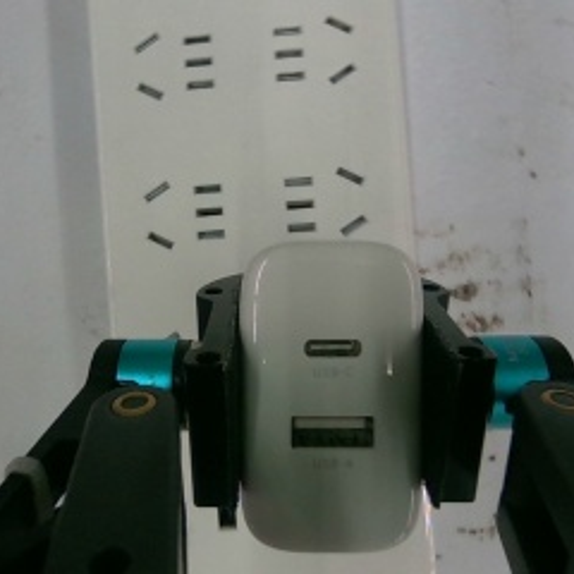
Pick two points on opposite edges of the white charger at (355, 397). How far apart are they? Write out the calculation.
Physical size ≈ 2.9 cm
Opposite edges: (245, 397), (419, 397)
Size in the image = 419 - 245 = 174 px
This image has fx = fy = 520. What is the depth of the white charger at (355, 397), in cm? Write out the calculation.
Distance = focal length × physical size / size in the image = 520 × 2.9 / 174 = 8.7 cm
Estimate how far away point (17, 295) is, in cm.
17.7
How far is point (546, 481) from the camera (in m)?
0.061
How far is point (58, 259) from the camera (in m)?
0.176
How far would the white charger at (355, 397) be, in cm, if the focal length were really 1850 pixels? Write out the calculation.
Distance = focal length × physical size / size in the image = 1850 × 2.9 / 174 = 30.8 cm
